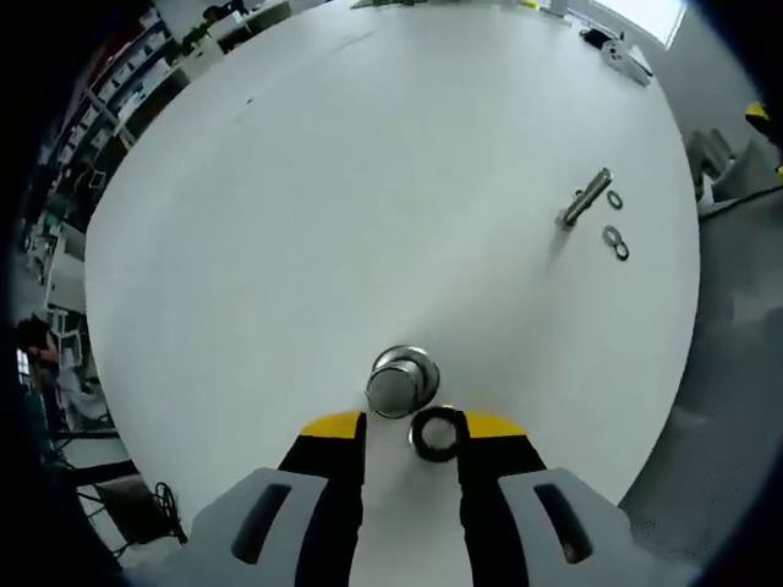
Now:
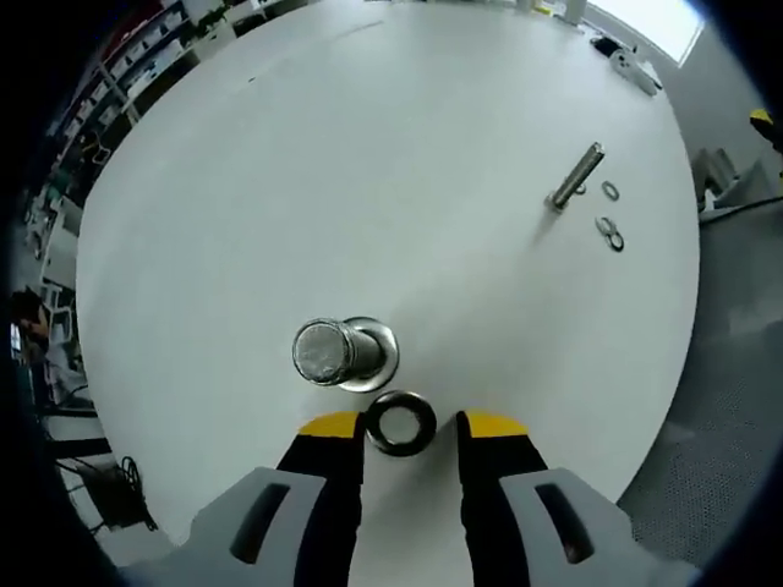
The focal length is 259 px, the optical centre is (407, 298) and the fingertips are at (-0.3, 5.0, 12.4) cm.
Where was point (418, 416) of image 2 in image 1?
[449, 424]
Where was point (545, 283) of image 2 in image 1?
[557, 298]
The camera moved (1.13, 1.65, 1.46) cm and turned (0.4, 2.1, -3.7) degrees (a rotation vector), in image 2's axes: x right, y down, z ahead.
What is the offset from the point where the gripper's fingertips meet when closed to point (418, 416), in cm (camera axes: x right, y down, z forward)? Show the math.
Match in image 1: (449, 424)
Lens distortion: too large to triangulate
Depth by eye ≈ 12.3 cm
Right of the camera ≈ 0.5 cm
Down from the camera ≈ 6.1 cm
Offset = (right, down, depth) - fingertips = (0.5, 6.1, 12.3) - (-0.3, 5.0, 12.4) = (0.8, 1.1, -0.1) cm
Would closing now pinch that exact spot? maybe
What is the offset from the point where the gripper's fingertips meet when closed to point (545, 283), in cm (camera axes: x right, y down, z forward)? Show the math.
Match in image 1: (557, 298)
Lens distortion: too large to triangulate
Depth by eye ≈ 13.8 cm
Right of the camera ≈ 8.1 cm
Down from the camera ≈ -0.9 cm
Offset = (right, down, depth) - fingertips = (8.1, -0.9, 13.8) - (-0.3, 5.0, 12.4) = (8.4, -5.9, 1.4) cm
Would closing now pinch that exact spot? no
